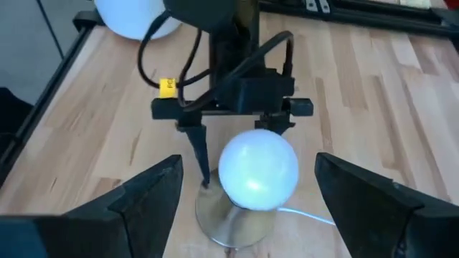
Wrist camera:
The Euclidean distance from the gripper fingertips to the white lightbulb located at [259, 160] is 41 mm.
